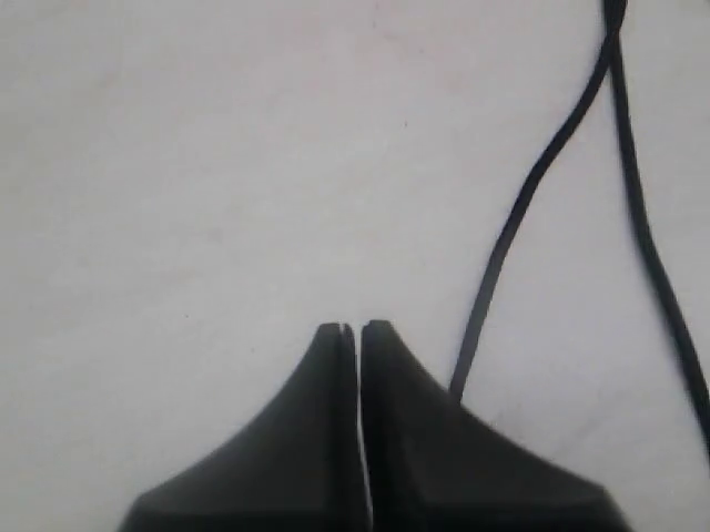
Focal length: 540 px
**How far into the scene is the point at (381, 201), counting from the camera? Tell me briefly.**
Roughly 31 cm.

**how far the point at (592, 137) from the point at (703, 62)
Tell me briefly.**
Roughly 8 cm.

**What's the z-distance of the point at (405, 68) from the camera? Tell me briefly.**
33 cm, roughly.

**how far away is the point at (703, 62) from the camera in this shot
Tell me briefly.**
31 cm or so.

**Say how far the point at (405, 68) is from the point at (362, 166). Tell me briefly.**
About 7 cm.

